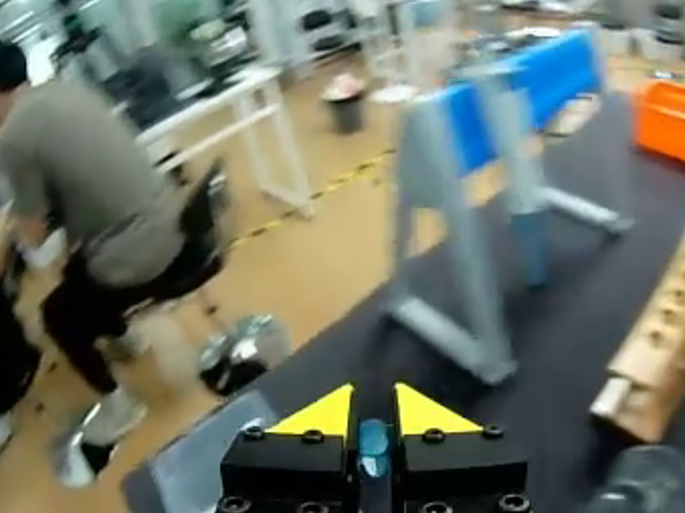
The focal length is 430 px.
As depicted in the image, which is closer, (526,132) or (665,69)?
(526,132)

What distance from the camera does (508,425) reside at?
1.186ft

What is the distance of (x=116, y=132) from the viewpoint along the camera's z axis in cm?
97.8

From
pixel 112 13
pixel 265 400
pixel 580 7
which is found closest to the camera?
pixel 265 400

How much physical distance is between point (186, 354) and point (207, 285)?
38.4cm

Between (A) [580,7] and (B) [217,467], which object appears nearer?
(B) [217,467]

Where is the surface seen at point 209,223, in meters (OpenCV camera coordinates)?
(-0.335, -0.080, 1.039)

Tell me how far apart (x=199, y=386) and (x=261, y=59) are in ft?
15.325

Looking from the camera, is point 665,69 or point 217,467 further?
point 665,69

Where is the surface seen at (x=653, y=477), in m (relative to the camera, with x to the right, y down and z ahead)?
(0.219, 0.166, 0.219)

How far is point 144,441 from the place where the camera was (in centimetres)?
135.0

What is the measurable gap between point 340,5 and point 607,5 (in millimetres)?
3219

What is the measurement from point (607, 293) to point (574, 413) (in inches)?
6.43

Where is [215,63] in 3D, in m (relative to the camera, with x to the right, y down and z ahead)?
(-0.607, -0.887, 1.796)

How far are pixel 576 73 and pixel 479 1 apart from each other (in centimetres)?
260.7

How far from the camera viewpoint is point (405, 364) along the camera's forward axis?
1.474ft

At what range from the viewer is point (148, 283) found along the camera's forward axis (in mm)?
1106

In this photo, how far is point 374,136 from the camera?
2.620 metres

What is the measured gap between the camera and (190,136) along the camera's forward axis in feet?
11.800

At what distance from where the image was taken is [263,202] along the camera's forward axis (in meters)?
2.335

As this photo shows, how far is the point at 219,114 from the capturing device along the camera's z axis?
3.869 meters

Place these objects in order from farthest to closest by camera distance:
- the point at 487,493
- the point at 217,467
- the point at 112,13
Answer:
the point at 112,13
the point at 217,467
the point at 487,493

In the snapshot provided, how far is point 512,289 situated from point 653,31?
139.98 inches
